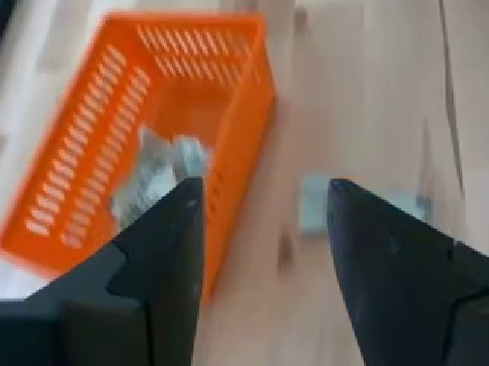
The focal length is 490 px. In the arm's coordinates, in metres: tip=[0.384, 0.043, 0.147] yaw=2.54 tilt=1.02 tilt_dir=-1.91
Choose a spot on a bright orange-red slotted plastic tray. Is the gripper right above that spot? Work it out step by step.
Bright orange-red slotted plastic tray: at (173, 73)
Going straight down, the gripper lands at: (372, 327)
Gap right in the image: about -0.095 m
Gap up in the image: about 0.157 m
Image right, in the arm's axes = (cos(yaw), sin(yaw)) = (cos(2.54), sin(2.54)) = (-0.824, 0.566)
Image up, in the arm's axes = (-sin(yaw), cos(yaw)) = (-0.566, -0.824)
Move = gap right * image right + gap up * image up = -0.095 * (-0.824, 0.566) + 0.157 * (-0.566, -0.824) = (-0.011, -0.183) m
Target = tip + move = (0.384, 0.043) + (-0.011, -0.183) = (0.373, -0.140) m
Distance to move = sqrt((-0.011)^2 + (-0.183)^2) = 0.183 m
Lined up (within 0.02 m)? 0.183 >= 0.02, so no
